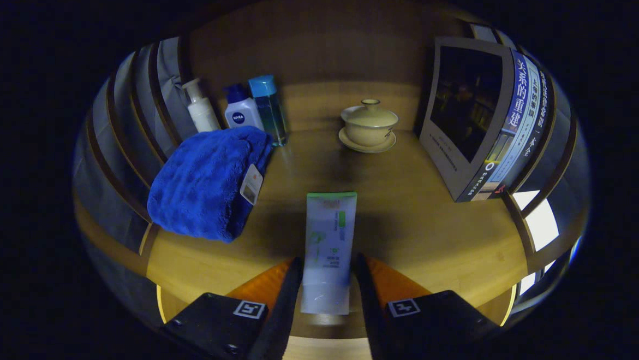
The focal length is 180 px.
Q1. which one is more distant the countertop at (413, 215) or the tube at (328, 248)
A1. countertop

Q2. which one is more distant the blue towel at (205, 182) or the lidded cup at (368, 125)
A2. lidded cup

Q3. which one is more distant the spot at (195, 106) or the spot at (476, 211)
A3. spot at (195, 106)

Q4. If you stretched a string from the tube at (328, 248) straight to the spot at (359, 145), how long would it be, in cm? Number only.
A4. 17.9

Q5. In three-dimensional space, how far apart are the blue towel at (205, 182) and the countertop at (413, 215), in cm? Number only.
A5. 24.0

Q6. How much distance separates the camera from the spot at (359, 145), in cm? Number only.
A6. 25.8

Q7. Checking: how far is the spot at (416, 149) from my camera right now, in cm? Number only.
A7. 27.0

